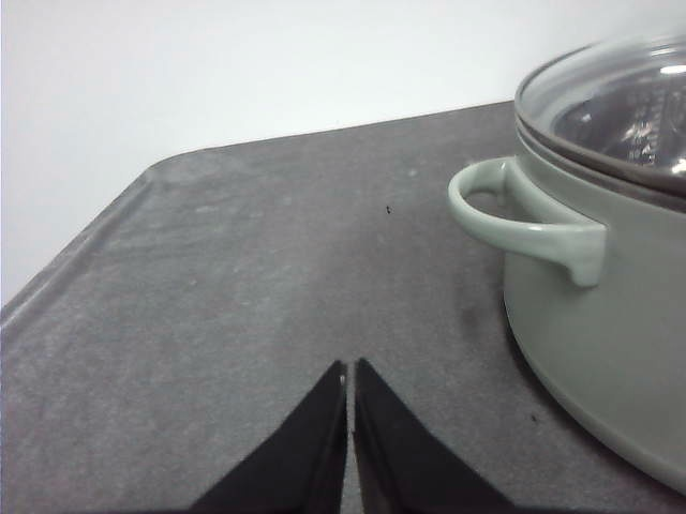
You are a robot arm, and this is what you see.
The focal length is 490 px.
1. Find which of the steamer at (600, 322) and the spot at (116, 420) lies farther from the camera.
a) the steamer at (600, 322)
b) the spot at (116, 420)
b
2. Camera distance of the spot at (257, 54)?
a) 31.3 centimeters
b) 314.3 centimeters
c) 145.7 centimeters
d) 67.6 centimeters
d
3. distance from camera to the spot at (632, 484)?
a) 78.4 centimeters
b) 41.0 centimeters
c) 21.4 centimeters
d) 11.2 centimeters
c
